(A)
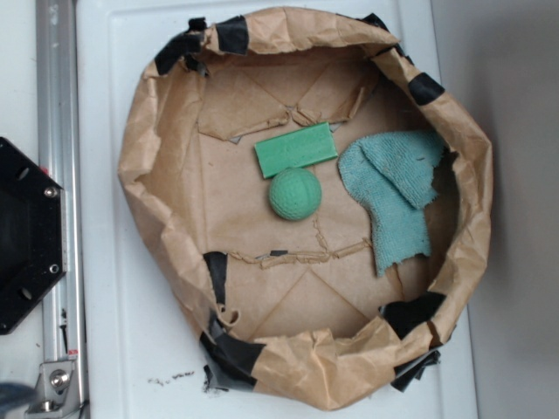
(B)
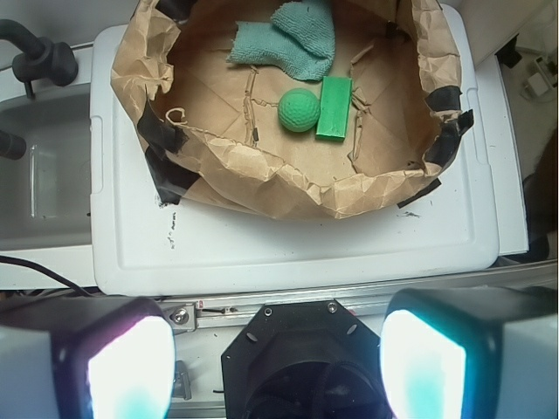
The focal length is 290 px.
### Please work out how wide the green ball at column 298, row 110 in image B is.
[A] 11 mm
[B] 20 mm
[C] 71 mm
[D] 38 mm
D

